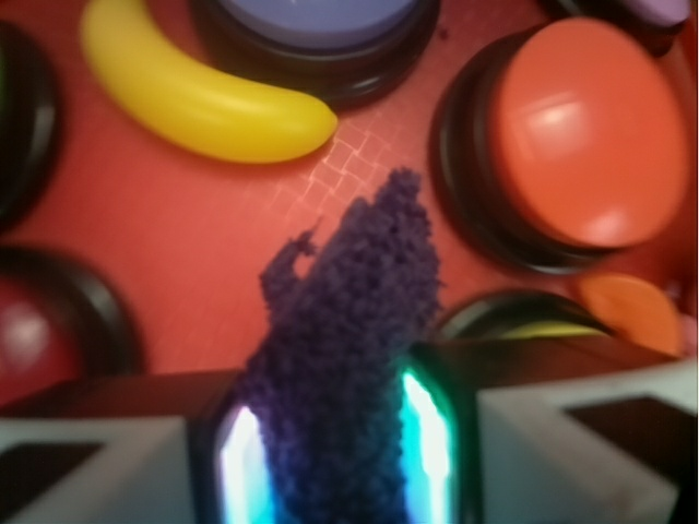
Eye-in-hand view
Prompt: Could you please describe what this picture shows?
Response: A gripper holds a dark, fuzzy piece of material above a red surface scattered with round, colorful-topped buttons on black bases and a yellow banana-shaped object.

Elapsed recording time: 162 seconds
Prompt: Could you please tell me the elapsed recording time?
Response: 162 seconds

Prompt: please estimate depth for the orange button at column 573, row 137
Report lengths in millimeters. Digits only.
Response: 99

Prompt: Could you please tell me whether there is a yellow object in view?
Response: Yes, there is.

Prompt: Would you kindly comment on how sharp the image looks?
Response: Rather soft and blurry in places.

